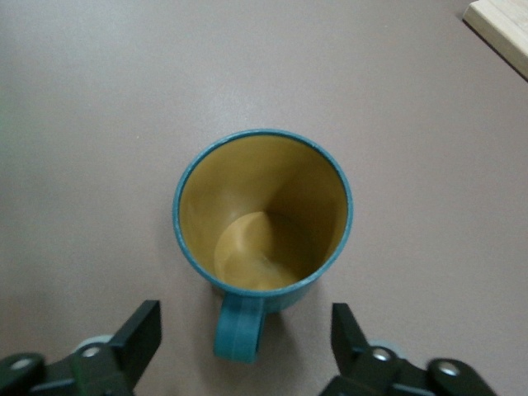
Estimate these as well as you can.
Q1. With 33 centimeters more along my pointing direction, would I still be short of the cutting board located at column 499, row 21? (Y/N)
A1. N.

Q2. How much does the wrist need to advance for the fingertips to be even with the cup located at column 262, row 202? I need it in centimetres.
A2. 7.6 centimeters.

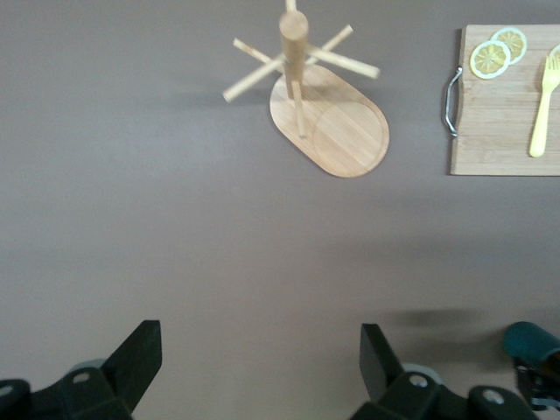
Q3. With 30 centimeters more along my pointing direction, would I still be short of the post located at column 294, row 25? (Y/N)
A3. N.

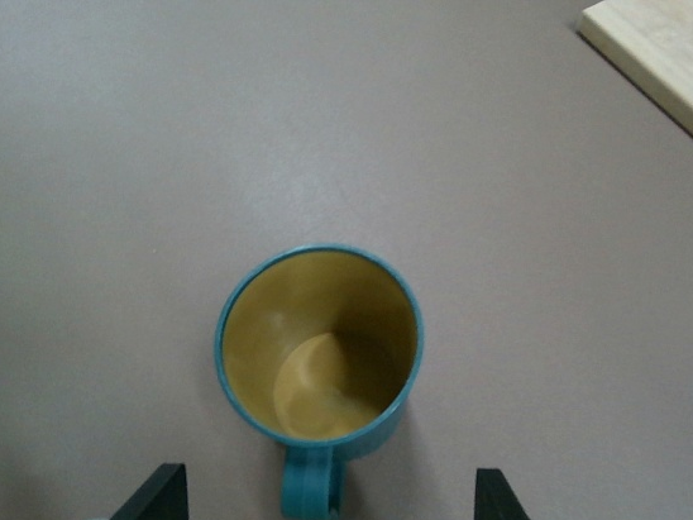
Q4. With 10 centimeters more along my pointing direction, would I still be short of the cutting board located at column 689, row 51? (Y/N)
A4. Y.

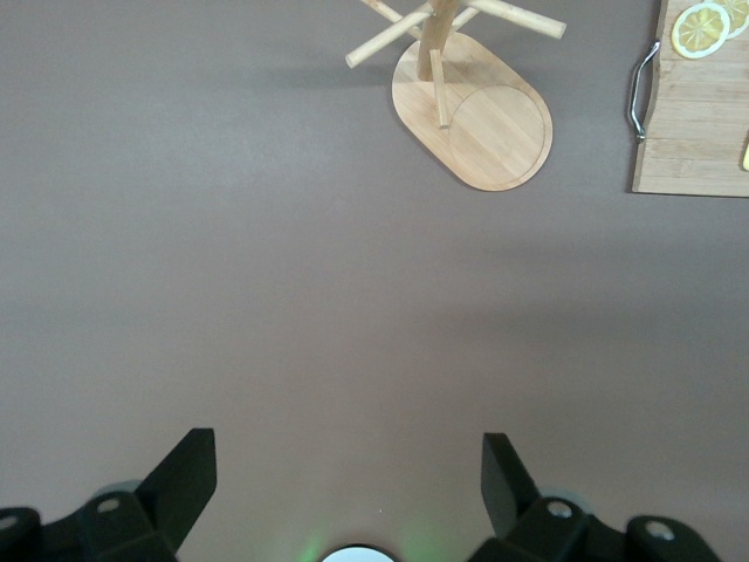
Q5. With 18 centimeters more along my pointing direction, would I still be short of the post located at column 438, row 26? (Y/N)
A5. Y.

